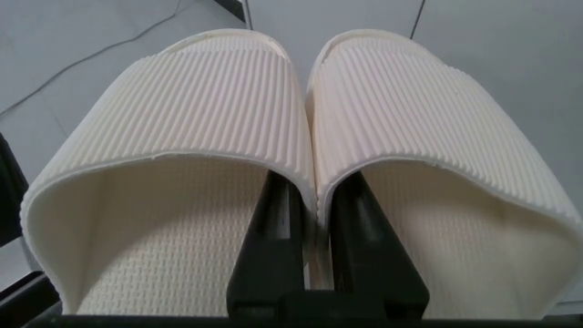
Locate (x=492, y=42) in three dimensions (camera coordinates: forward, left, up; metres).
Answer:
(0.236, -0.162, 0.096)

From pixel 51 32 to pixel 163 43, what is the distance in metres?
0.507

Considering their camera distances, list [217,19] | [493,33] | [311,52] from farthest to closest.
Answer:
[217,19], [311,52], [493,33]

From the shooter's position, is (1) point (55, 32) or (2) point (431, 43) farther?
(1) point (55, 32)

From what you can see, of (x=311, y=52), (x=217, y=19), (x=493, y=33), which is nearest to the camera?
(x=493, y=33)

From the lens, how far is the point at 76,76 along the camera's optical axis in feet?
3.432

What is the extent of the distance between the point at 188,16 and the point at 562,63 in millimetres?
1169

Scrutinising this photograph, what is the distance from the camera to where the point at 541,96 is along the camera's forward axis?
0.230 metres

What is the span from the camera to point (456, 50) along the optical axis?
0.262m

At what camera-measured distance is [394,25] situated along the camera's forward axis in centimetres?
29.7

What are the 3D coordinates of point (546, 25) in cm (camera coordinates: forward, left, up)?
(20.4, -17.7, 9.4)

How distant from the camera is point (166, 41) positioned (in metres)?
1.067

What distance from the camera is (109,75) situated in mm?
1026

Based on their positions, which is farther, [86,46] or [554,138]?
[86,46]

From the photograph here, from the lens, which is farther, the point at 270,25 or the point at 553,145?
the point at 270,25

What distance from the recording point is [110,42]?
1099mm

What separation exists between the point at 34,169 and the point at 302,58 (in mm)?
916

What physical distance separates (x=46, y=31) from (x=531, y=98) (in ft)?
5.141

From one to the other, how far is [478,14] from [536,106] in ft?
0.286

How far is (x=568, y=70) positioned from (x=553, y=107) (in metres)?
0.031

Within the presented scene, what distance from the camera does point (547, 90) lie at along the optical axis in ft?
0.736

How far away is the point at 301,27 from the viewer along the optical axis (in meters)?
0.416

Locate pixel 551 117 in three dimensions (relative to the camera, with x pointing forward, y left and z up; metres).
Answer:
(0.233, -0.207, 0.036)
